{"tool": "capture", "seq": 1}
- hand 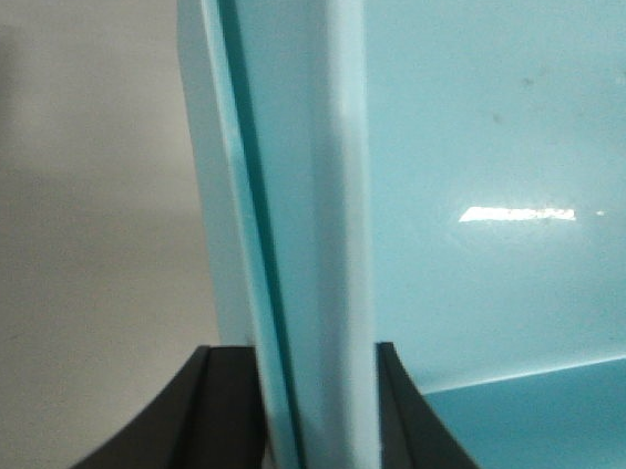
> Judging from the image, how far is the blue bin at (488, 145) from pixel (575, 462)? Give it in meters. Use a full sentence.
The vector from the blue bin at (488, 145) to pixel (575, 462) has a length of 0.115 meters.
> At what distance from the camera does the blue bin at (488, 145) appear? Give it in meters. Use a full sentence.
The camera depth at the blue bin at (488, 145) is 0.187 meters.
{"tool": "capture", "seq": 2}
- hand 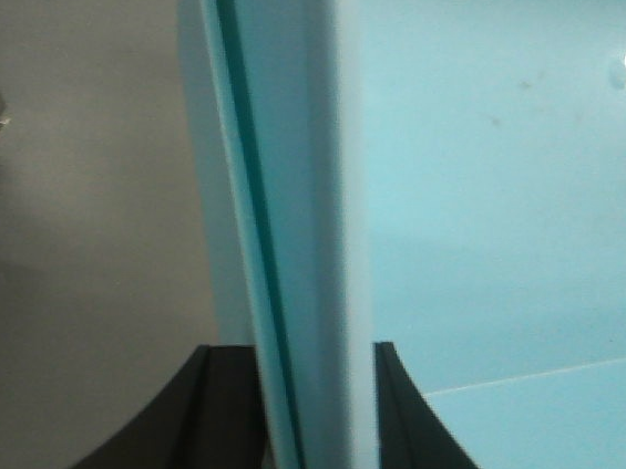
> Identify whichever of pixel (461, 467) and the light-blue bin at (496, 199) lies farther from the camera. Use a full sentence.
Between pixel (461, 467) and the light-blue bin at (496, 199), the more distant from the lens is the light-blue bin at (496, 199).
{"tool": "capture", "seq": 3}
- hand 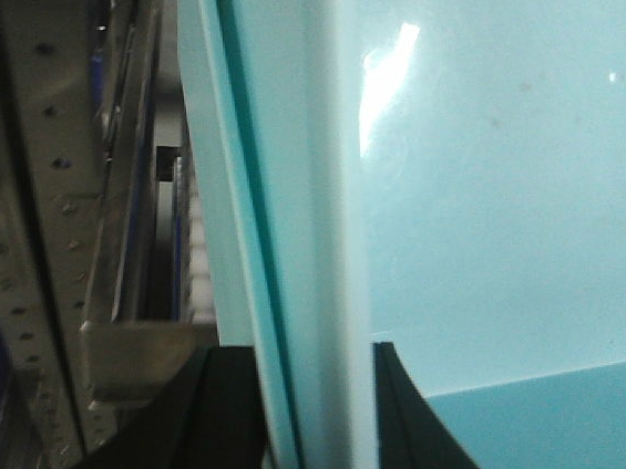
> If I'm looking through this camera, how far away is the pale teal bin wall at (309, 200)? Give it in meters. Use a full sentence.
From the lens, the pale teal bin wall at (309, 200) is about 0.083 meters away.
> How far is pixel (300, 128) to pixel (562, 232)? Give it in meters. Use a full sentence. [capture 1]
From pixel (300, 128) to pixel (562, 232) it is 0.154 meters.
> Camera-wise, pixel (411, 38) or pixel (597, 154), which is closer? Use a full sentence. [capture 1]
Of pixel (411, 38) and pixel (597, 154), the one in front from the camera's view is pixel (411, 38).
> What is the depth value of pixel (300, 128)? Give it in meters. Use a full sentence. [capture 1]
The camera sees pixel (300, 128) at a depth of 0.084 meters.
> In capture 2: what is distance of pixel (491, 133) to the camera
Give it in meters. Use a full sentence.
From the look of it, pixel (491, 133) is 0.200 meters from the camera.
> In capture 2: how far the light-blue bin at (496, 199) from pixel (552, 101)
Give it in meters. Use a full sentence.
The distance from the light-blue bin at (496, 199) to pixel (552, 101) is 0.040 meters.
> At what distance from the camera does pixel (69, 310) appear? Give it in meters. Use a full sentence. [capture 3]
The estimated depth of pixel (69, 310) from the camera is 0.463 meters.
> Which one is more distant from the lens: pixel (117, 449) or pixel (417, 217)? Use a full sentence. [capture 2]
Of pixel (117, 449) and pixel (417, 217), the camera is farther from pixel (417, 217).
